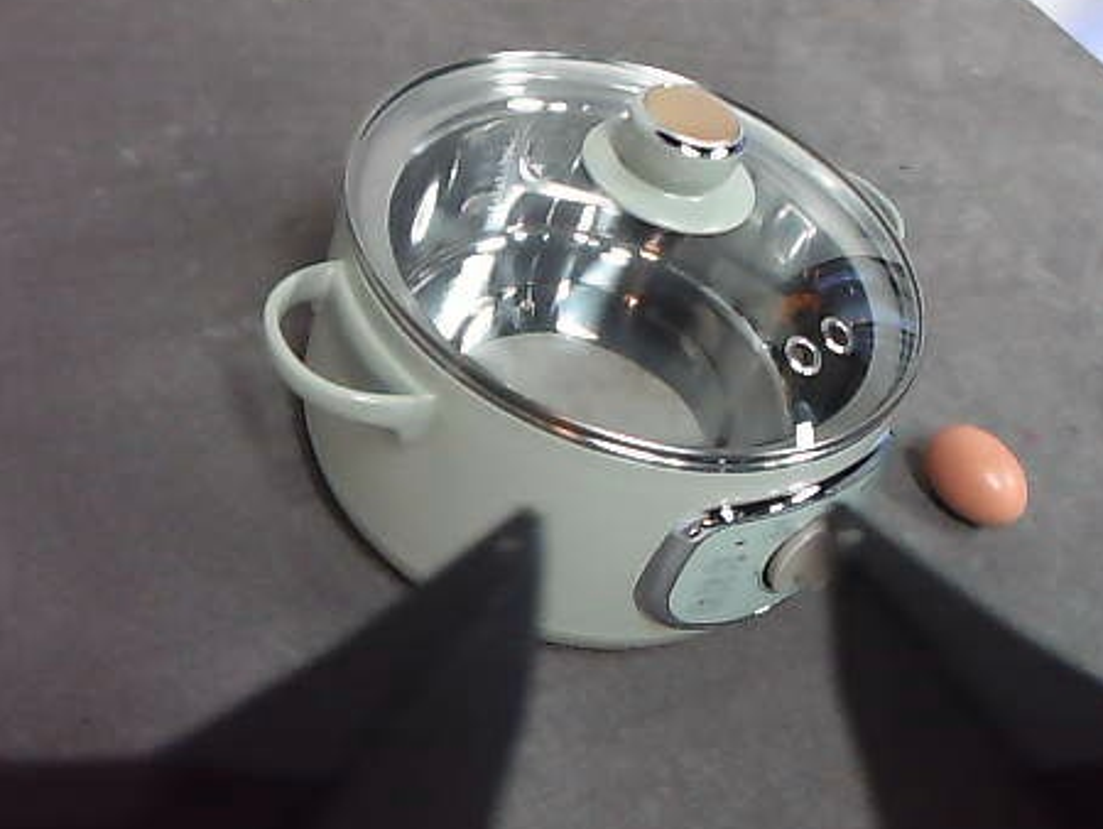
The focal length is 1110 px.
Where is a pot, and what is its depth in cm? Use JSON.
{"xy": [540, 489], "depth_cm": 37.0}
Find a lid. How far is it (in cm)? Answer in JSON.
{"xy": [626, 253], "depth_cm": 54.1}
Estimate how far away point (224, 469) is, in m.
0.463
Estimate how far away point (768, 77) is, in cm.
86.4
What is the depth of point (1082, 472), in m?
0.640
